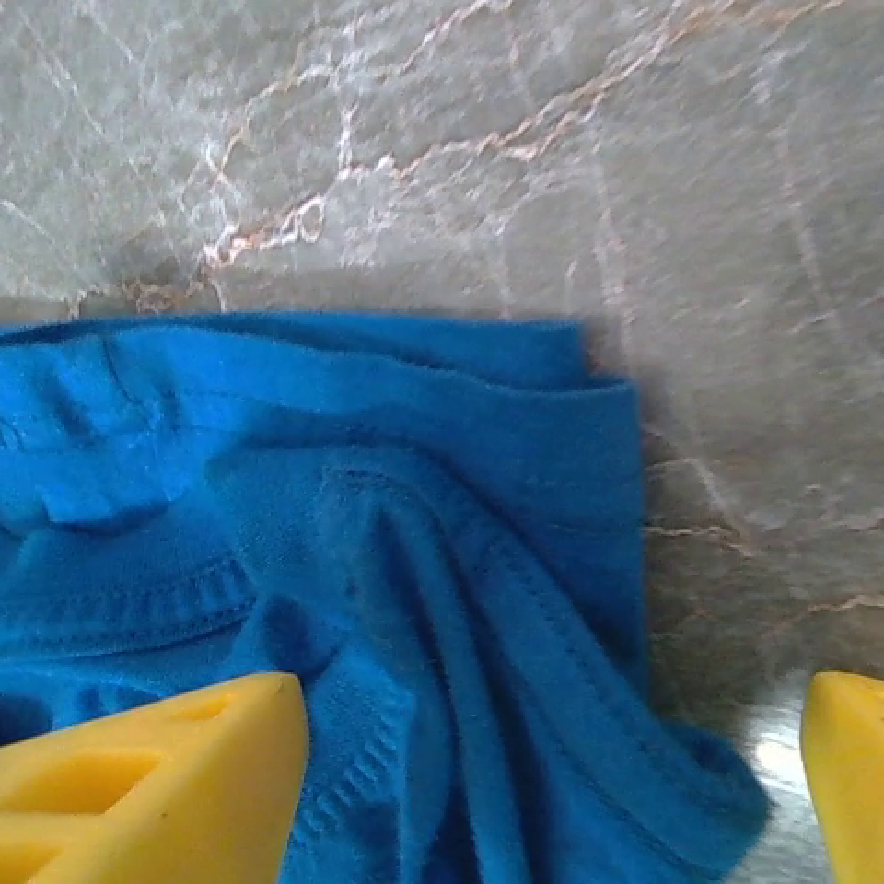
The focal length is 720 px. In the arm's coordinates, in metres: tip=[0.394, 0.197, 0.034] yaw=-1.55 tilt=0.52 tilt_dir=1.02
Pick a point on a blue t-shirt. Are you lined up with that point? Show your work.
Blue t-shirt: at (382, 507)
Spot straight below the gripper: (560, 699)
Offset right in the image ≈ -0.028 m
Offset up in the image ≈ 0.023 m
Image right, in the arm's axes = (cos(yaw), sin(yaw)) = (cos(-1.55), sin(-1.55)) = (0.021, -1.000)
Image up, in the arm's axes = (-sin(yaw), cos(yaw)) = (1.000, 0.021)
Move = offset right × image right + offset up × image up = -0.028 × (0.021, -1.000) + 0.023 × (1.000, 0.021) = (0.022, 0.028) m
Target = tip + move = (0.394, 0.197) + (0.022, 0.028) = (0.416, 0.225) m
Length of the move = √(0.022² + 0.028²) = 0.036 m
Lined up (within 0.02 m)? 0.036 ≥ 0.02, so no
